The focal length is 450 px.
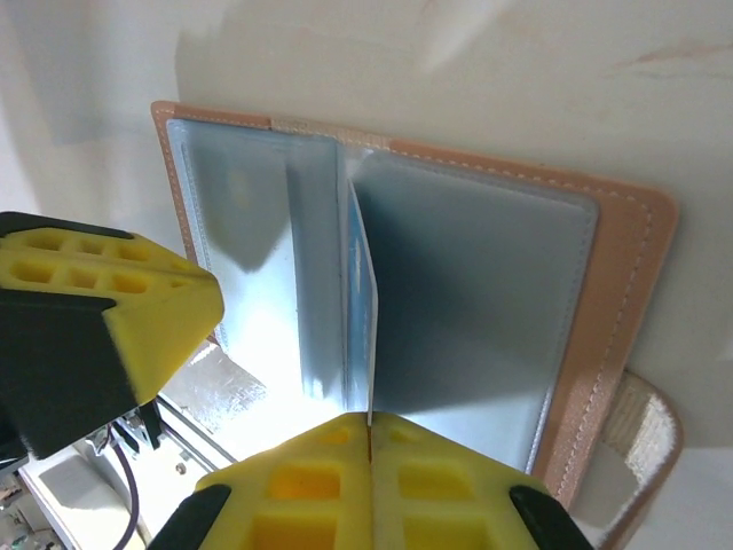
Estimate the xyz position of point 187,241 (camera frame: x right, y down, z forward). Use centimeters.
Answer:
(-7.5, -1.4, 19.0)

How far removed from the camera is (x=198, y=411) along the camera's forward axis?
277mm

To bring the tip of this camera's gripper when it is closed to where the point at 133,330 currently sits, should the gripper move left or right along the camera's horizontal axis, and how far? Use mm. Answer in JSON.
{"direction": "left", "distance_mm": 65}

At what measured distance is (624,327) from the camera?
0.289 feet

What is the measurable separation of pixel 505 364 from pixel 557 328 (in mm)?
17

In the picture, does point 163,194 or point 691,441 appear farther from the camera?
point 163,194

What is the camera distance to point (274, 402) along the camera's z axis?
0.203 meters

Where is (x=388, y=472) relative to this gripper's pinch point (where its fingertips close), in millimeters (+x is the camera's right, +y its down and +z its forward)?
(2, -4, -27)

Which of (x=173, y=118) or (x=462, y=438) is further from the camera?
(x=173, y=118)

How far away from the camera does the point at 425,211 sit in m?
0.108

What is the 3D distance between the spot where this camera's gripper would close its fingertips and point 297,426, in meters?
0.115

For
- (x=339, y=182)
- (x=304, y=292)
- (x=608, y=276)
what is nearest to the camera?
(x=608, y=276)

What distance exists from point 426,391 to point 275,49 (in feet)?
0.338

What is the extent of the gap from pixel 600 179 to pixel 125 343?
12.2 cm

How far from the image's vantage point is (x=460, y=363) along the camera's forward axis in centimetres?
11.9

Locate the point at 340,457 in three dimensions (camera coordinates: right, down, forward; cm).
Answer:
(-0.4, 2.9, 7.1)

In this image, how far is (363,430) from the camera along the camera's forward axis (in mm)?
81

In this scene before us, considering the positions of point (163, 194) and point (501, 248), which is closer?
point (501, 248)

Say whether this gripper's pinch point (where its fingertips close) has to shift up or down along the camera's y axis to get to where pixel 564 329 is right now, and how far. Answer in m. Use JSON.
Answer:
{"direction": "up", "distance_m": 0.022}

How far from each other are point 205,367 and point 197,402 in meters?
0.046

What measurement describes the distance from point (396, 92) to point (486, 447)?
96mm

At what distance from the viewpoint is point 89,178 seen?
0.769 feet

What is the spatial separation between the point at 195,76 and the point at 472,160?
101 mm

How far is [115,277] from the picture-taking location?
0.134 metres

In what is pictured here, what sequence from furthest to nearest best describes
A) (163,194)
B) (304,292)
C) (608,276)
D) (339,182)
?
1. (163,194)
2. (304,292)
3. (339,182)
4. (608,276)

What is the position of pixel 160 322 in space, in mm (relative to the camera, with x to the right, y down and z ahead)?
(-60, 14, 132)

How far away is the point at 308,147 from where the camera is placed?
119 millimetres
